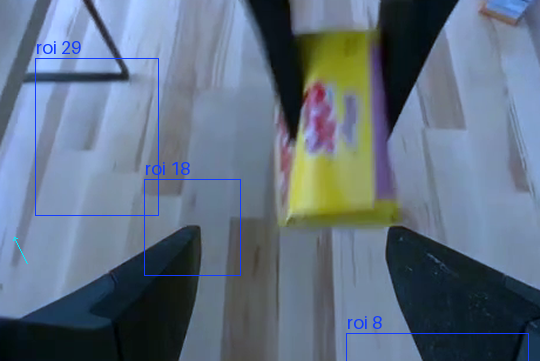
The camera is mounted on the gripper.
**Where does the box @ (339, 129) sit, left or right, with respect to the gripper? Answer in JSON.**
{"estimate": "right"}

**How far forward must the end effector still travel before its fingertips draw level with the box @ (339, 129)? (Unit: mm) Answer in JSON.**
{"estimate_mm": 29}

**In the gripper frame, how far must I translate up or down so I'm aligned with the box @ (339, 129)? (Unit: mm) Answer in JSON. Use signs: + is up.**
{"up_mm": 27}

